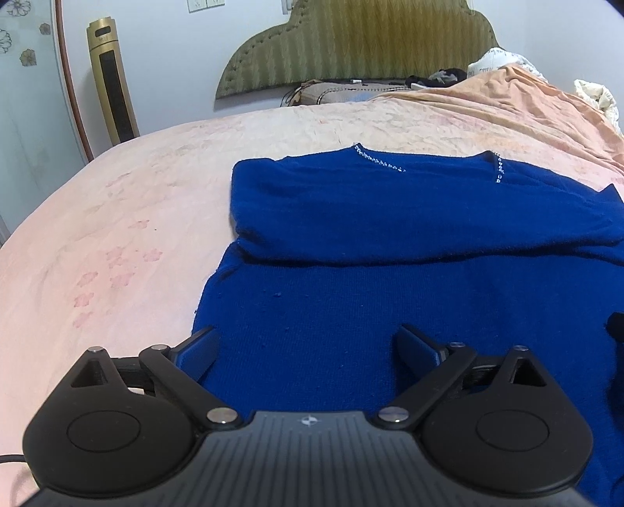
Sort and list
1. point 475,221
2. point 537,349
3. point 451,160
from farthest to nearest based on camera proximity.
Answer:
point 451,160, point 475,221, point 537,349

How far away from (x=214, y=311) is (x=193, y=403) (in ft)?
0.34

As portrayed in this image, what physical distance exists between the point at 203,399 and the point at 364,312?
0.11m

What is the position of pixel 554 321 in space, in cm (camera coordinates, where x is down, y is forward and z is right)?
(3.9, 13.1, 15.3)

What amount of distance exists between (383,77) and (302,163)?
1.39 metres

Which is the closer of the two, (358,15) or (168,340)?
(168,340)

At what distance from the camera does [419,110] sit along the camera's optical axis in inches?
21.43

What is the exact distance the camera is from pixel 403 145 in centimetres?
37.5

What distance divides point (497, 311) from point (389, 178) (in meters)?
0.16

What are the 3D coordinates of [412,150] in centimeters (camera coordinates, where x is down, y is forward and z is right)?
(-14.8, 35.9, 14.0)

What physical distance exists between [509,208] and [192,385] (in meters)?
0.28

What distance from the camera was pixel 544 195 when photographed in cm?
23.4

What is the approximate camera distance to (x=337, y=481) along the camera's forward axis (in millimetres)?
41

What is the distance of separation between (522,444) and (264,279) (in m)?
0.16

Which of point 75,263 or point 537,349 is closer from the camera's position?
point 537,349

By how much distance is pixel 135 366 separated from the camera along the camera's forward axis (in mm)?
83

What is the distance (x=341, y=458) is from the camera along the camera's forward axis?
0.155ft

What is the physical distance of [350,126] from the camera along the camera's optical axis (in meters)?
0.46

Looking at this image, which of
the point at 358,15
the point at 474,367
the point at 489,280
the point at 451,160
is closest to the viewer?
the point at 474,367

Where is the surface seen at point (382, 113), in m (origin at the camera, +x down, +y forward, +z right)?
(-0.299, 0.533, 0.150)

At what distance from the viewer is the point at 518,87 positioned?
1.754 feet

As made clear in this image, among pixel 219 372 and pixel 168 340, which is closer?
pixel 219 372

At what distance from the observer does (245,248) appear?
0.652ft
